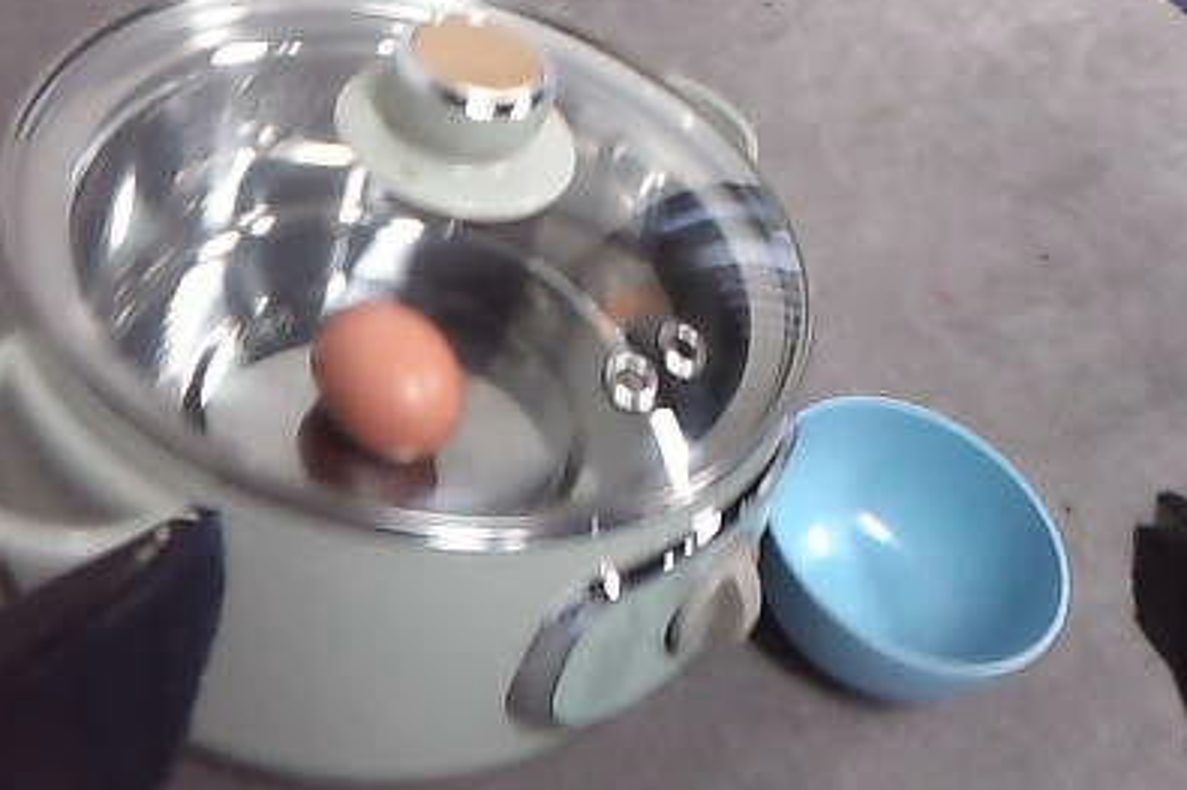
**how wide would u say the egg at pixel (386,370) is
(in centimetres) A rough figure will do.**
5 cm

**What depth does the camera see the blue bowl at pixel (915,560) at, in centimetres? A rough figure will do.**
53 cm

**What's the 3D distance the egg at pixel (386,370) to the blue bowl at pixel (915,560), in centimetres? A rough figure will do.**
22 cm

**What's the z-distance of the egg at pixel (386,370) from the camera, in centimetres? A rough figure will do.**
43 cm

